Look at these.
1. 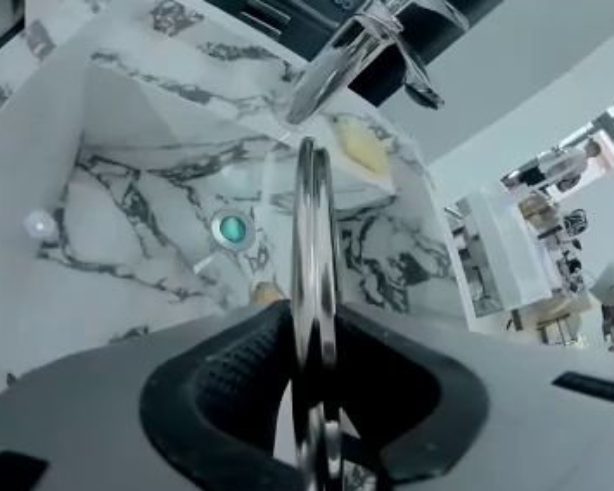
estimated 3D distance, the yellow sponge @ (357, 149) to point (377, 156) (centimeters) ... 4.4
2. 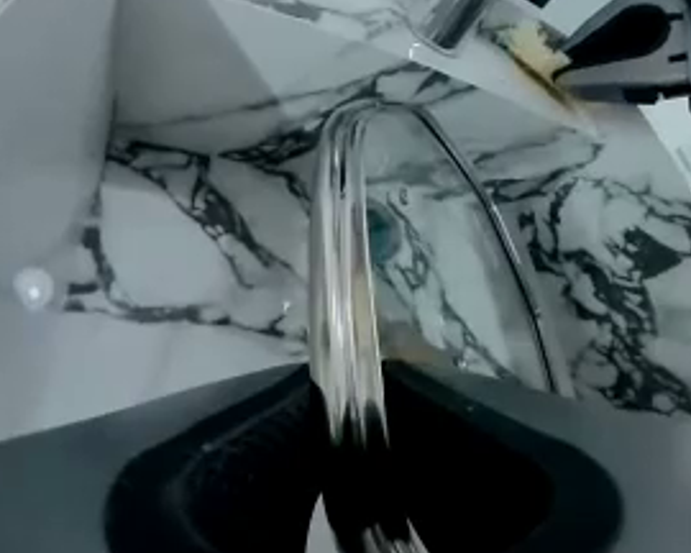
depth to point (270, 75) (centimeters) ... 20.6
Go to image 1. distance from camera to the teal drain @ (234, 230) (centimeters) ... 32.8
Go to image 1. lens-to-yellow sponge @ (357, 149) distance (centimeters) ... 32.0
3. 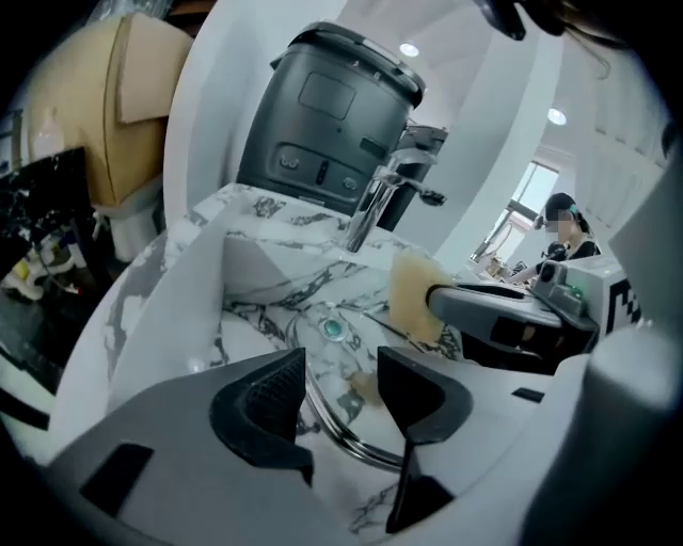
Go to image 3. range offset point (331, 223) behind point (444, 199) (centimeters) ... 15.5
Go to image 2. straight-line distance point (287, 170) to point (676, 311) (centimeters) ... 32.8
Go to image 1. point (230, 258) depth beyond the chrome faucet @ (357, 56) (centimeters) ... 12.9
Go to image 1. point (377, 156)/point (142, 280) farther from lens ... point (377, 156)
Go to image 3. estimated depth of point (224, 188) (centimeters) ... 19.4
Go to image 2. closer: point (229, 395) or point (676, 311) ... point (229, 395)
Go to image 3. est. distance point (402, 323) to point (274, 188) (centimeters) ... 57.1
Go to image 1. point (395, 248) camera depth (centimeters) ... 36.6
